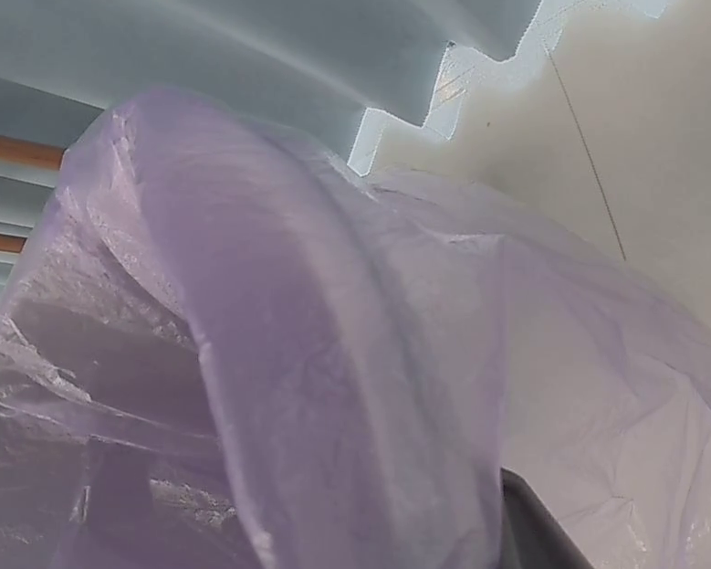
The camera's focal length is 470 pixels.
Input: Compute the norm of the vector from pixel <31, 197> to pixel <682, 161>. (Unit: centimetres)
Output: ~93.9 cm
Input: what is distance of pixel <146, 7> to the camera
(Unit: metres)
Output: It's about 0.529 m away.
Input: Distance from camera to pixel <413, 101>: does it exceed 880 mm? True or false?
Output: false
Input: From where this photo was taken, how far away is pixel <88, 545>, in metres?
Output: About 0.175 m from the camera.
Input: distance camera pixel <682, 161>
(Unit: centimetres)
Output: It's about 41.3 cm away.
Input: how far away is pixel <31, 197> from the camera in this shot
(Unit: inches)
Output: Looks like 28.5 in.
